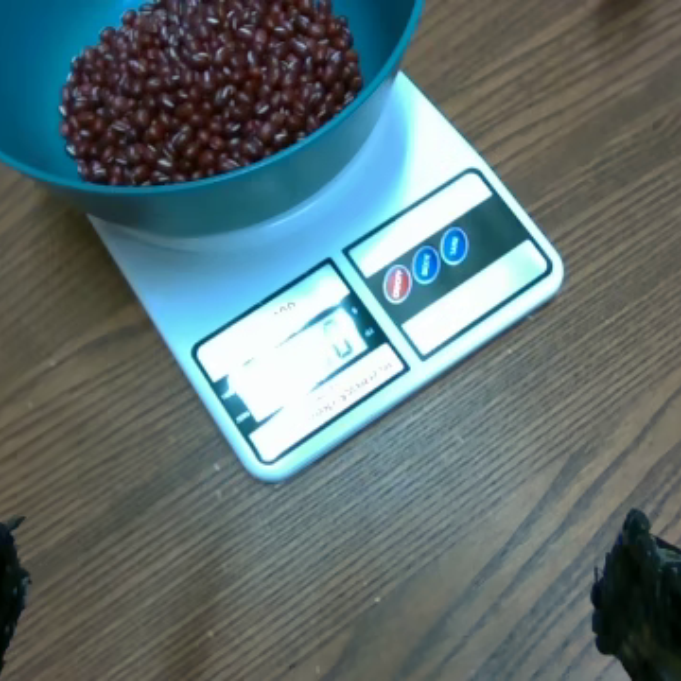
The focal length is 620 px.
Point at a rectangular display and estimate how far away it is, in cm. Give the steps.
Location: (301, 358)
Opposite edges: (225, 409), (367, 312)
Size in the image = √((367 − 225)² + (409 − 312)²) = 172 px
True size ≈ 6.8 cm
Distance from the camera = focal length × true size / size in the image = 620 × 6.8 / 172 = 24.5 cm
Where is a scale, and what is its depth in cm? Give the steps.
Location: (316, 309)
Opposite edges: (177, 358), (485, 162)
Size in the image = √((485 − 177)² + (358 − 162)²) = 365 px
True size ≈ 15.3 cm
Distance from the camera = focal length × true size / size in the image = 620 × 15.3 / 365 = 26.0 cm
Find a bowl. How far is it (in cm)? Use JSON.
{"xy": [2, 46], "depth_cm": 23.1}
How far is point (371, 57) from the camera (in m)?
0.240
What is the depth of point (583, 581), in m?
0.227
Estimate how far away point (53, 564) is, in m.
0.241
